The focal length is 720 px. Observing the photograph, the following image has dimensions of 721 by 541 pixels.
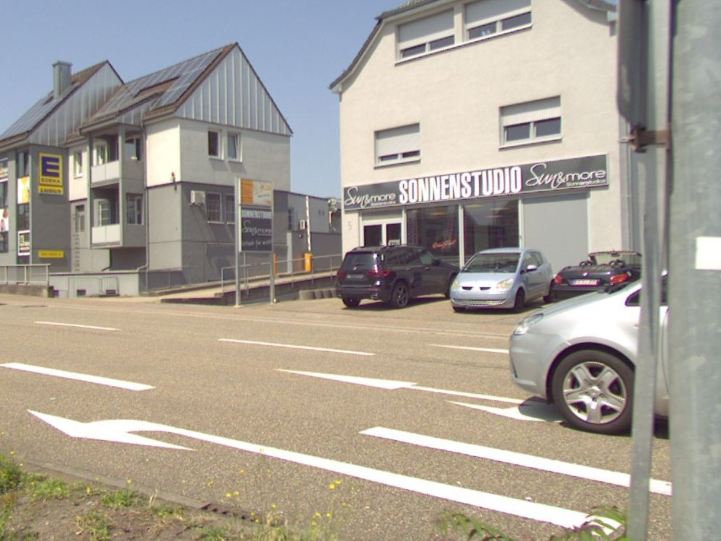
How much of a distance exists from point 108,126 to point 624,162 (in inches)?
939

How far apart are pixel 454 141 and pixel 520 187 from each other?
2777 millimetres

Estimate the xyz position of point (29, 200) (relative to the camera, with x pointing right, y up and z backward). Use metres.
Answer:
(-18.47, 3.75, -37.99)

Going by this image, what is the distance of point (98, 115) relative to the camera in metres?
40.6

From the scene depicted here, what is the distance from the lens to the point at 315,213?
47.9m

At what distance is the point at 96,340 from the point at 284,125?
2839cm

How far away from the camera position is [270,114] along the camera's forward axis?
125ft

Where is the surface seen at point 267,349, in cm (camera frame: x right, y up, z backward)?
(-139, -114, -1066)

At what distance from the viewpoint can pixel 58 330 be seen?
13665mm

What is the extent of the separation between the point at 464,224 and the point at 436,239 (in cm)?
534

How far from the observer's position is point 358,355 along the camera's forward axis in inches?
396

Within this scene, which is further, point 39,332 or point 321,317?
point 321,317

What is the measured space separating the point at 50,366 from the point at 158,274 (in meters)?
23.8

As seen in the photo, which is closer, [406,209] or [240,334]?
[240,334]

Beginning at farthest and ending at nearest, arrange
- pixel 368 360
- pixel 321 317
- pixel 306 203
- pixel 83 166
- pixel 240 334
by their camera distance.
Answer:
1. pixel 306 203
2. pixel 83 166
3. pixel 321 317
4. pixel 240 334
5. pixel 368 360

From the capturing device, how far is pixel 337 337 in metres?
12.4

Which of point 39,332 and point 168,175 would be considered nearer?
point 39,332

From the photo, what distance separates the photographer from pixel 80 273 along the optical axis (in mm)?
39092

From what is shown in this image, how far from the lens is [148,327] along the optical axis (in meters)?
14.3

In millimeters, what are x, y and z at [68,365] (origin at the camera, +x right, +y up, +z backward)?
(-3824, -1214, -9008)

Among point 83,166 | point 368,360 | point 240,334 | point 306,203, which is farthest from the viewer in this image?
point 306,203

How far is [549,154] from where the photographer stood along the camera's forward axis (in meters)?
22.2

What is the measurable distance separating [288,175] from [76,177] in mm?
12411
